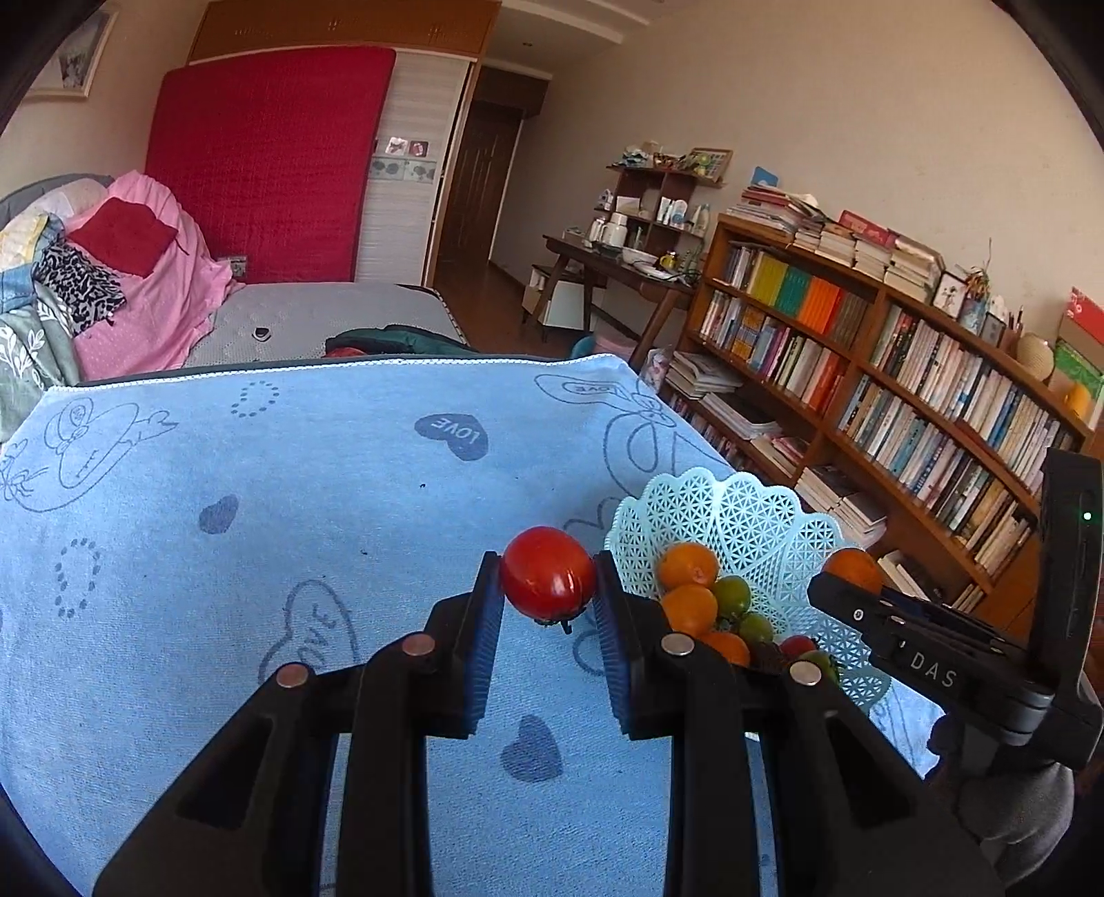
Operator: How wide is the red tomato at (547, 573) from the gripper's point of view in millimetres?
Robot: 27 millimeters
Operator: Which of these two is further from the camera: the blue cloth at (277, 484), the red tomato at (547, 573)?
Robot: The blue cloth
